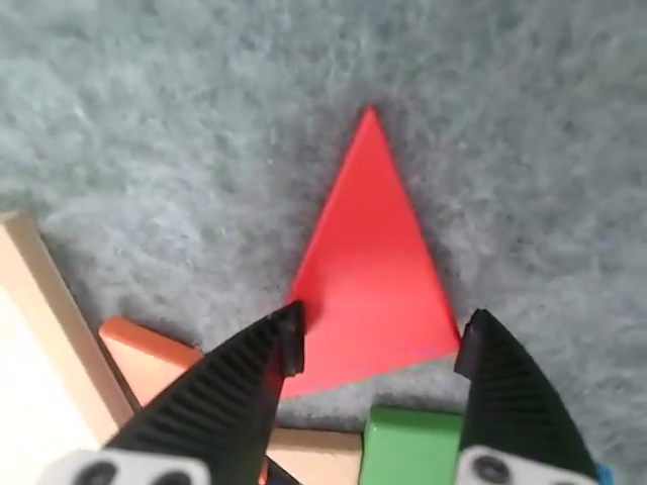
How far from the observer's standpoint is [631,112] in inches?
4.03

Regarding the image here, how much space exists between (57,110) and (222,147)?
0.127 feet

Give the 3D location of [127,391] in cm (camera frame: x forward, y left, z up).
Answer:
(14.6, 6.5, -4.7)

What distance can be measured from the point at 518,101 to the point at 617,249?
49 millimetres

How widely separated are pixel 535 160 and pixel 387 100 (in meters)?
0.038

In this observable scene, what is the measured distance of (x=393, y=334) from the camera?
0.131 meters

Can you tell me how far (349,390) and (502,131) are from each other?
0.291 feet

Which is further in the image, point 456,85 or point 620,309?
point 620,309

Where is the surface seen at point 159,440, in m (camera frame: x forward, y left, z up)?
(0.081, 0.031, -0.035)

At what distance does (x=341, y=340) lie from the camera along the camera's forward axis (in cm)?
13.2

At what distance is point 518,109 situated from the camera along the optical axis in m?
0.103

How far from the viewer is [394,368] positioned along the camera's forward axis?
0.137m

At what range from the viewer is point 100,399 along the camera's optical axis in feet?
0.446

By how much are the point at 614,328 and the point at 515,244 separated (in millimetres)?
41

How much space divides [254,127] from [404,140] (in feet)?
0.117

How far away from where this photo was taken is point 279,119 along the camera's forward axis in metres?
0.106

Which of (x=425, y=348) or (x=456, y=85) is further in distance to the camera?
(x=425, y=348)

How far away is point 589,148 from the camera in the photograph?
10.6 cm

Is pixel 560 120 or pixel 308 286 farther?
pixel 308 286

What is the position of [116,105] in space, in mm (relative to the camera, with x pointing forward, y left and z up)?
(106, 50, 32)

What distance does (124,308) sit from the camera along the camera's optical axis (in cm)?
13.2
